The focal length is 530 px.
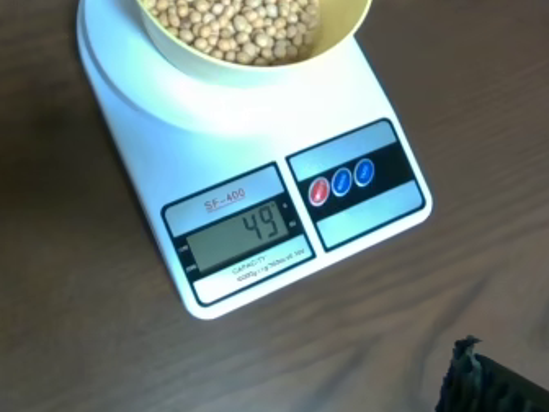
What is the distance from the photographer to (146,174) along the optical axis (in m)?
0.263

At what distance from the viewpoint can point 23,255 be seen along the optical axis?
0.258 m

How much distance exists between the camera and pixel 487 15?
0.375m

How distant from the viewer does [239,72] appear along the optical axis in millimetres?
228

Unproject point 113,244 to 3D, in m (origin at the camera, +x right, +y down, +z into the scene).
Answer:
(-0.085, 0.020, 0.272)

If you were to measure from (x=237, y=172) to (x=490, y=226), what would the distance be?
160 millimetres

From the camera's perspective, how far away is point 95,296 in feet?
0.865

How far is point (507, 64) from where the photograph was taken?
14.51 inches

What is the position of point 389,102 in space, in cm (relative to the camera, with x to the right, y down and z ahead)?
(6.9, -6.4, 33.8)

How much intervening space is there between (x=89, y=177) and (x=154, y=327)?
0.088 m

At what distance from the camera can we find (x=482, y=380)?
0.094 meters

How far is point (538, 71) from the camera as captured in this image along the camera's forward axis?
374mm

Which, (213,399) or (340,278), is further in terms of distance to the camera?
(340,278)

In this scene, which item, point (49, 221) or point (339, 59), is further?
point (339, 59)

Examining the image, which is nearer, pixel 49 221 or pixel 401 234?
pixel 49 221

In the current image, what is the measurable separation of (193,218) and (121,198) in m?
0.045

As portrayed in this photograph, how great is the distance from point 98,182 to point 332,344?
0.153 meters

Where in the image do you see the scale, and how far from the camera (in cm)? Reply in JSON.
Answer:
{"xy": [376, 210], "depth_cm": 29.9}
